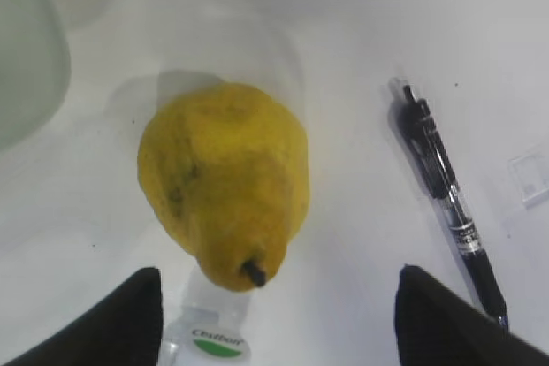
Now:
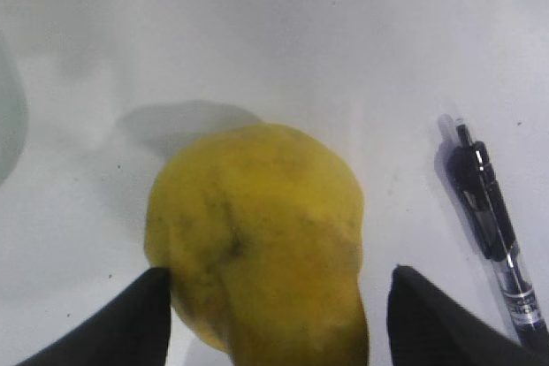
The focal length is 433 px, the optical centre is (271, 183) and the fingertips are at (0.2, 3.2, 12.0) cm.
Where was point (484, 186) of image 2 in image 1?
[427, 135]
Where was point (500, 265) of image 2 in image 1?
[445, 202]
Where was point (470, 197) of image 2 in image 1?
[417, 145]
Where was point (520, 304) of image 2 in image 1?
[462, 235]
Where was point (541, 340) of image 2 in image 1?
[482, 266]
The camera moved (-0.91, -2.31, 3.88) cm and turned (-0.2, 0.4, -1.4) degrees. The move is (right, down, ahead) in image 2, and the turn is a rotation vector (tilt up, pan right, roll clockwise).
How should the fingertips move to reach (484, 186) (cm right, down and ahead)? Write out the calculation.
Match in image 1: (427, 135)
Lens distortion: small
Corrected for the turn = (427, 135) rotated by (0.2, -0.4, 1.4) degrees = (425, 137)
Shift in x = 425 − 484 = -59 px
Pixels from centre = 425 − 271 = 154 px
Depth = (focal length × move right − pixels from centre × move ahead) ÷ shift = (433 × (-0.91) − 154 × 3.88) ÷ (-59) = (-394.03 − 597.52) ÷ (-59) = -991.55 ÷ (-59) = 16.8 cm
Right of the camera = (x − centre x) × depth ÷ focal length = (484 − 271) × 16.8 ÷ 433 = 8.3 cm
Down from the camera = (y − centre y) × depth ÷ focal length = (186 − 183) × 16.8 ÷ 433 = 0.1 cm
Offset = (right, down, depth) − fingertips = (8.3, 0.1, 16.8) − (0.2, 3.2, 12.0) = (8.1, -3.1, 4.8) cm
If I closed now, would that point be between the fingertips? no
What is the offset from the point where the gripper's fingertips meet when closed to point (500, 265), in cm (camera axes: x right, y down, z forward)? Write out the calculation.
Match in image 1: (445, 202)
Lens distortion: small
Corrected for the turn = (445, 202) rotated by (0.2, -0.4, 1.4) degrees = (441, 205)
Shift in y = 205 − 265 = -60 px
Pixels from centre = 205 − 183 = 22 px
Depth = (focal length × move down − pixels from centre × move ahead) ÷ shift = (433 × (-2.31) − 22 × 3.88) ÷ (-60) = (-1000.23 − 85.36) ÷ (-60) = -1085.59 ÷ (-60) = 18.1 cm
Right of the camera = (x − centre x) × depth ÷ focal length = (500 − 271) × 18.1 ÷ 433 = 9.6 cm
Down from the camera = (y − centre y) × depth ÷ focal length = (265 − 183) × 18.1 ÷ 433 = 3.4 cm
Offset = (right, down, depth) − fingertips = (9.6, 3.4, 18.1) − (0.2, 3.2, 12.0) = (9.4, 0.2, 6.1) cm
If I closed now, would that point be between the fingertips? no
